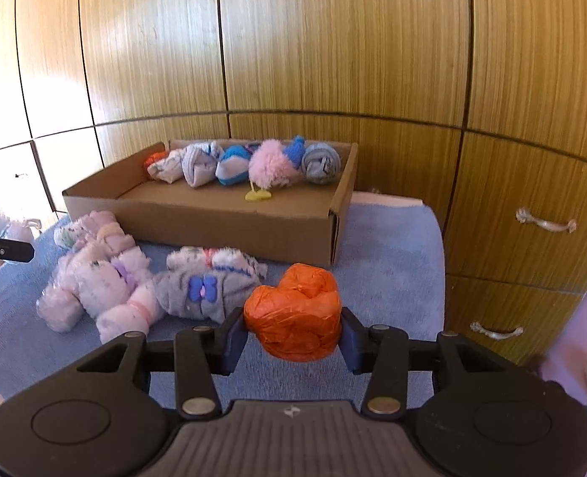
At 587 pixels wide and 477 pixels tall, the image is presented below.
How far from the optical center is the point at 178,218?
225 millimetres

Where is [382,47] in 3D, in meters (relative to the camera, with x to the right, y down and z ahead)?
(0.103, -0.219, 0.304)

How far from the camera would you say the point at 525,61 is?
0.25 meters

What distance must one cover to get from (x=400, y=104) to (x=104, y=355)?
37.2 centimetres

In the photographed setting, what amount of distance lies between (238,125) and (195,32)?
15.2cm

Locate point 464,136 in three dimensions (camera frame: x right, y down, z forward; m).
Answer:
(0.208, -0.125, 0.329)

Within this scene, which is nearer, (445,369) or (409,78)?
(445,369)

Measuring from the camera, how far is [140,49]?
0.38m

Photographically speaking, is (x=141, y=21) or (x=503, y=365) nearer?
(x=503, y=365)

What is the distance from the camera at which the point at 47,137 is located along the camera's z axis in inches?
21.82

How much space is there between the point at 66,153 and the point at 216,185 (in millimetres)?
479

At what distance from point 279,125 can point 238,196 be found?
12.6cm

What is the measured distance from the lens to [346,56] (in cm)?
32.2

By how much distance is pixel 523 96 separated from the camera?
0.896 ft

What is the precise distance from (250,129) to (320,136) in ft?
0.32

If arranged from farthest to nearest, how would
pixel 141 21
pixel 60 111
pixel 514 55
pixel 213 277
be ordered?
pixel 60 111, pixel 141 21, pixel 514 55, pixel 213 277

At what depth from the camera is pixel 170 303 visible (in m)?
0.17

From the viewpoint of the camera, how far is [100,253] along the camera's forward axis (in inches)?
7.64

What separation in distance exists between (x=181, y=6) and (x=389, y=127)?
0.33 meters

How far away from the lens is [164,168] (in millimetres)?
371

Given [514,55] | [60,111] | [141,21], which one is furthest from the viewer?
[60,111]

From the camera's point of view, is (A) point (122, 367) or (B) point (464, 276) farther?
(B) point (464, 276)

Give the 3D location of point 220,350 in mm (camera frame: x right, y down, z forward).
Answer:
(-22, 34, 90)
